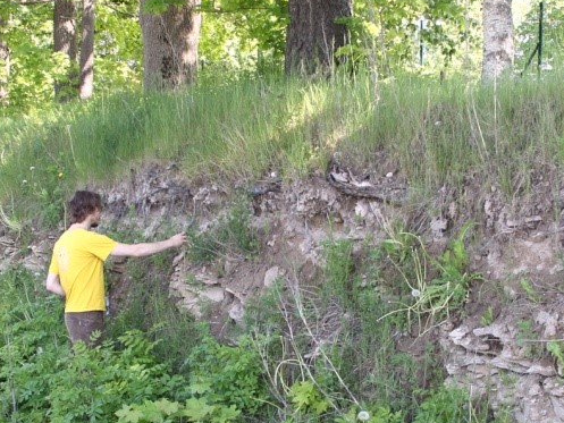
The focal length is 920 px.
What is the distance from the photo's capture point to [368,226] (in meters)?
6.88

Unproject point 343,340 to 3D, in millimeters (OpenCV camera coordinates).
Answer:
(431, 912, 6428)

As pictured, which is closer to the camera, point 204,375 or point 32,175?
point 204,375

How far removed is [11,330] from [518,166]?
4.90m

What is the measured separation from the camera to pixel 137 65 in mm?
25886

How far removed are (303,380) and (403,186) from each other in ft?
5.22

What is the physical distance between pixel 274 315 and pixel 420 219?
1350 millimetres

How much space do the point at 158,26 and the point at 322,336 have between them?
7.97 metres

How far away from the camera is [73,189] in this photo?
35.1 ft

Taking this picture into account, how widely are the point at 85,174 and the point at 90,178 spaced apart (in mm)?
134

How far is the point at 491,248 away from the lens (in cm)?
605

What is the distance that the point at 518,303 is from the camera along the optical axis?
566 centimetres

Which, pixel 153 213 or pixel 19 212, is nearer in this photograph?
pixel 153 213

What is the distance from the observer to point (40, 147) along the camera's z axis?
1177cm

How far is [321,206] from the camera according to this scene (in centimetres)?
735

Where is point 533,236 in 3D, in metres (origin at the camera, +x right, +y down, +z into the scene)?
(1.60, 0.16, 5.86)

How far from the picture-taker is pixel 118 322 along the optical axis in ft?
27.9

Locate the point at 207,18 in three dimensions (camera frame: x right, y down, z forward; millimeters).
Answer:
(-1580, -4031, 19977)

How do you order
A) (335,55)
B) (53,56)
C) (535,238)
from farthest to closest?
(53,56)
(335,55)
(535,238)

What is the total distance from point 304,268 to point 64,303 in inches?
113

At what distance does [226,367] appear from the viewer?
261 inches

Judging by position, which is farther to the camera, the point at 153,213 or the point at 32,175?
the point at 32,175

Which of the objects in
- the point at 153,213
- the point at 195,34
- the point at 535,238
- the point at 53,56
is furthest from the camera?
the point at 53,56
